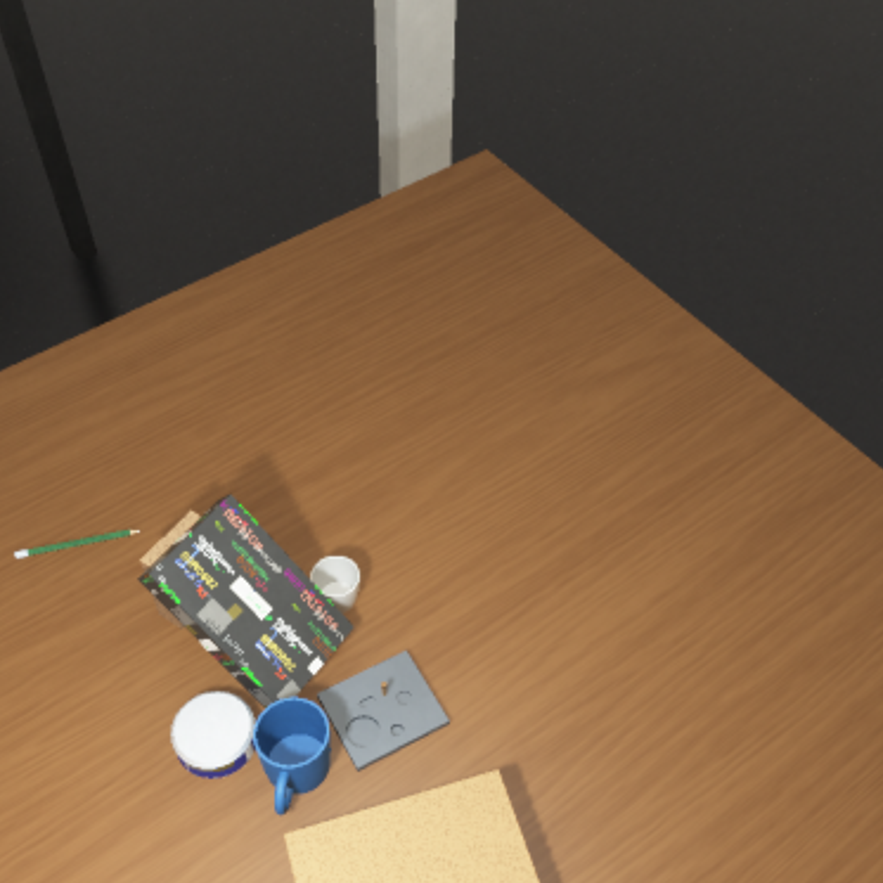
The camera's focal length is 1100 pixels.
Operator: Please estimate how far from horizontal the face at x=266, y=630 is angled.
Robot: Roughly 38°
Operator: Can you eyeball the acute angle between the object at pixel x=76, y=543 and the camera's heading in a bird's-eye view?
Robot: Roughly 74°
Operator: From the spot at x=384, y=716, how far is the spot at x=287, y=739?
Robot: Roughly 104 millimetres
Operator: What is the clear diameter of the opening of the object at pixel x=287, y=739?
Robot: Roughly 69 millimetres
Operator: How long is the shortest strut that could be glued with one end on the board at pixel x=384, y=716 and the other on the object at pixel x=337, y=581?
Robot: Roughly 77 millimetres
